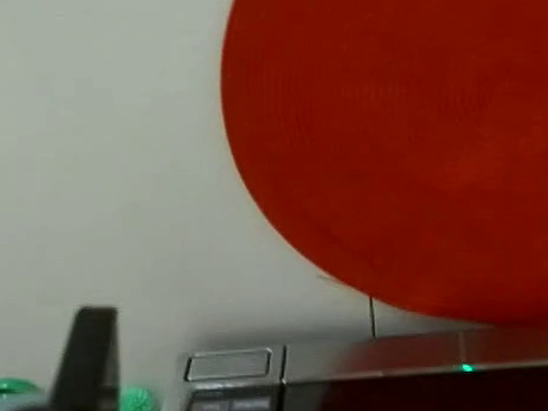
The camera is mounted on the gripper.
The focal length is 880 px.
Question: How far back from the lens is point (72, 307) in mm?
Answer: about 706mm

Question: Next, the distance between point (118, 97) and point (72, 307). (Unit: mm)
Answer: about 200mm

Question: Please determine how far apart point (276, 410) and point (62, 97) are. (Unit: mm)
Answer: about 265mm

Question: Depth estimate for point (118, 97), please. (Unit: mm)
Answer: about 600mm

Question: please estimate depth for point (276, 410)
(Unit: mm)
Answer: about 613mm

